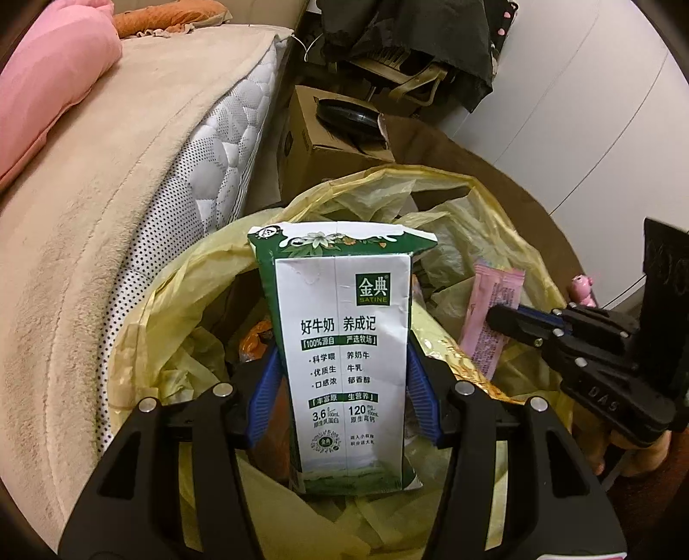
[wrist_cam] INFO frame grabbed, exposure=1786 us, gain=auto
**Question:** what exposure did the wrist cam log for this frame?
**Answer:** 1786 us

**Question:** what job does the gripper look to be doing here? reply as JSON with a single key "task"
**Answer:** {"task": "putting trash in a lined bin"}

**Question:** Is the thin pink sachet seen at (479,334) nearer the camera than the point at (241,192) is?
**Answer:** yes

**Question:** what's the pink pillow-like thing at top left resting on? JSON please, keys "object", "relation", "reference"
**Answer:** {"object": "pink pillow-like thing", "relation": "on", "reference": "beige blanket"}

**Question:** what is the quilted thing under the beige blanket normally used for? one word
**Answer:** sleeping

